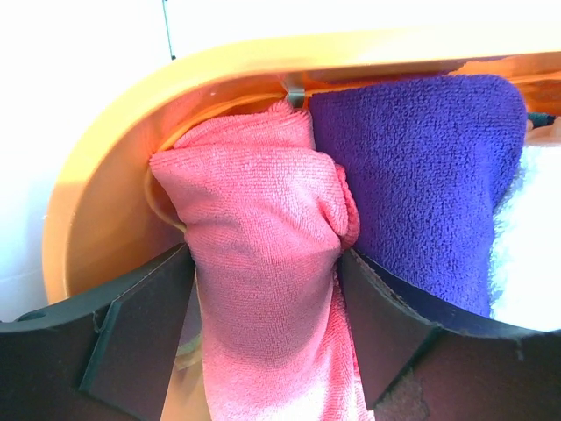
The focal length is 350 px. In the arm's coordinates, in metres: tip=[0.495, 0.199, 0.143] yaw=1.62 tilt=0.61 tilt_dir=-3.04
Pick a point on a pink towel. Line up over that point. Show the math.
Pink towel: pixel (254, 219)
Where the gripper would land: (267, 254)
Gap right in the image ≈ -0.002 m
Gap up in the image ≈ 0.023 m
Image right, in the arm's axes = (cos(yaw), sin(yaw)) = (cos(1.62), sin(1.62)) = (-0.049, 0.999)
Image up, in the arm's axes = (-sin(yaw), cos(yaw)) = (-0.999, -0.049)
Move = gap right × image right + gap up × image up = -0.002 × (-0.049, 0.999) + 0.023 × (-0.999, -0.049) = (-0.023, -0.003) m
Target = tip + move = (0.495, 0.199) + (-0.023, -0.003) = (0.472, 0.196) m
Distance to move = √((-0.023)² + (-0.003)²) = 0.023 m
Lined up before moving (within 0.02 m)? 0.023 ≥ 0.02, so no
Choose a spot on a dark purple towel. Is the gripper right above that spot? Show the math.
Dark purple towel: pixel (421, 167)
Where the gripper would land: (267, 254)
Gap right in the image ≈ 0.056 m
Gap up in the image ≈ 0.041 m
Image right, in the arm's axes = (cos(yaw), sin(yaw)) = (cos(1.62), sin(1.62)) = (-0.049, 0.999)
Image up, in the arm's axes = (-sin(yaw), cos(yaw)) = (-0.999, -0.049)
Move = gap right × image right + gap up × image up = 0.056 × (-0.049, 0.999) + 0.041 × (-0.999, -0.049) = (-0.044, 0.054) m
Target = tip + move = (0.495, 0.199) + (-0.044, 0.054) = (0.451, 0.253) m
Distance to move = √((-0.044)² + 0.054²) = 0.070 m
Lined up (within 0.02 m)? 0.070 ≥ 0.02, so no
